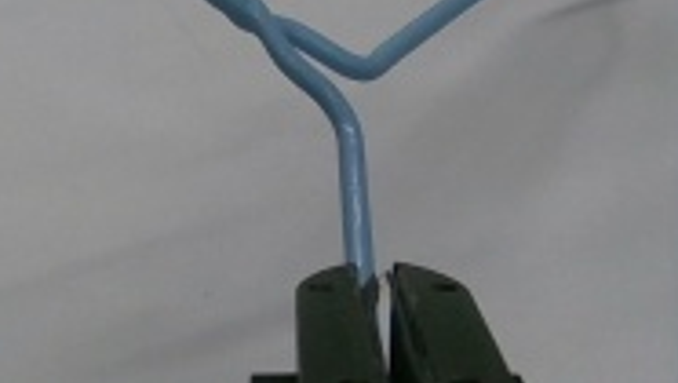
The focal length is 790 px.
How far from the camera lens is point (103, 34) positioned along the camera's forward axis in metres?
0.230

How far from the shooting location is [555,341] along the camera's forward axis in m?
0.172

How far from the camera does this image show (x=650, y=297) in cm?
18.1

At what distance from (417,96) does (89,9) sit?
0.330ft

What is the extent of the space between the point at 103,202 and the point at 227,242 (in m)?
0.033

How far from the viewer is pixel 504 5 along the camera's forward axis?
0.812 feet

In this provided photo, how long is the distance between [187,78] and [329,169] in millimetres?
50

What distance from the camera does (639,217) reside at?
19.6 cm

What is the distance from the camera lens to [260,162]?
0.202 metres

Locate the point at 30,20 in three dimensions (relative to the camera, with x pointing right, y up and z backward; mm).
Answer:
(-90, 50, -233)

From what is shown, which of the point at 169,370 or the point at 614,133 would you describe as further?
the point at 614,133

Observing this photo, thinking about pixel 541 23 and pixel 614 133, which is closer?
pixel 614 133

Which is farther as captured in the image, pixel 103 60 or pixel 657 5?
pixel 657 5

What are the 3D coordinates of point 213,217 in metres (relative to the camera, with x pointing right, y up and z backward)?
(-0.030, -0.006, -0.189)

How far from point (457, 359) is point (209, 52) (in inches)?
6.51

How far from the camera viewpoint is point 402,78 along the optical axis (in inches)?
8.82

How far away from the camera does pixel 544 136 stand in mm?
212
